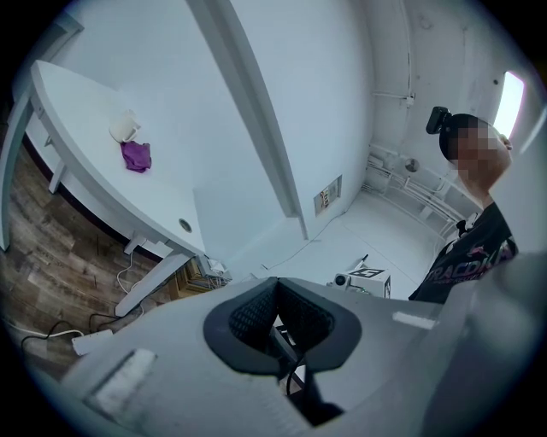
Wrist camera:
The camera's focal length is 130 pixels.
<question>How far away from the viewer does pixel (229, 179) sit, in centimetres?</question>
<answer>91.0cm</answer>
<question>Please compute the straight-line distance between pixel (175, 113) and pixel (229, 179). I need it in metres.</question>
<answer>0.551m</answer>
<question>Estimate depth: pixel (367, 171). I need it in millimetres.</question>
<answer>1935mm</answer>
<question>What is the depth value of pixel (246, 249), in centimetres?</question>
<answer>143.9cm</answer>
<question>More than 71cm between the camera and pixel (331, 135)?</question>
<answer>yes</answer>
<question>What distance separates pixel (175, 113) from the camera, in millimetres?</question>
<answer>493mm</answer>
